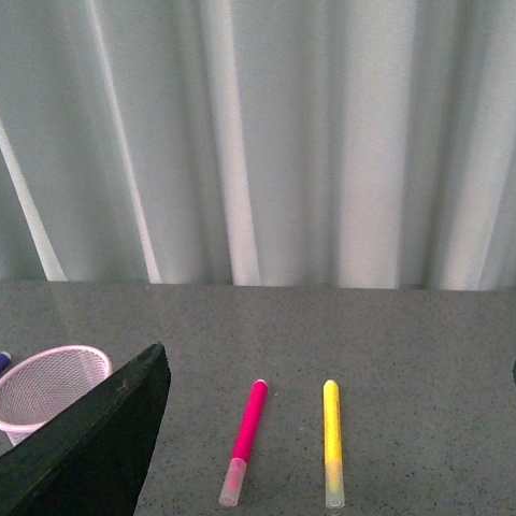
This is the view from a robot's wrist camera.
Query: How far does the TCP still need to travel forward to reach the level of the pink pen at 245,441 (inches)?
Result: 7.2 in.
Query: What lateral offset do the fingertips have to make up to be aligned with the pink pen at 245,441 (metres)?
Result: Left by 0.061 m.
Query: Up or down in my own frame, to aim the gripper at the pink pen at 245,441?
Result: Down.
